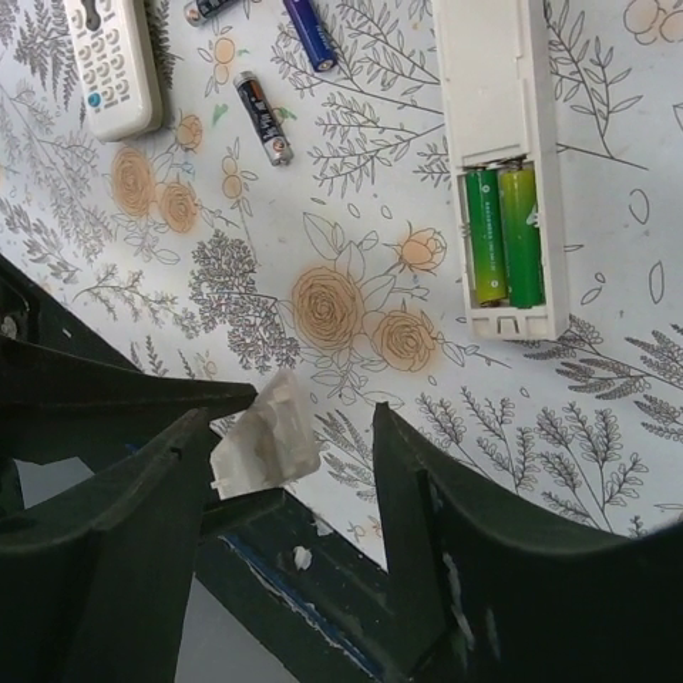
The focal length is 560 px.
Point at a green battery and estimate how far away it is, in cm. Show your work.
Pixel: (484, 202)
Edges: (481, 169), (492, 305)
Apparent size = √((492 − 481)² + (305 − 169)²) = 136 px
Actual size ≈ 4.4 cm
Depth = focal length × actual size / apparent size = 560 × 4.4 / 136 = 18.1 cm
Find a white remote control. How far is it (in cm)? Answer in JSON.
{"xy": [111, 39], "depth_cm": 26.8}
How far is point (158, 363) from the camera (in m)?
0.349
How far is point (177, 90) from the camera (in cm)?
28.1
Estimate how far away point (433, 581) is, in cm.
8.2
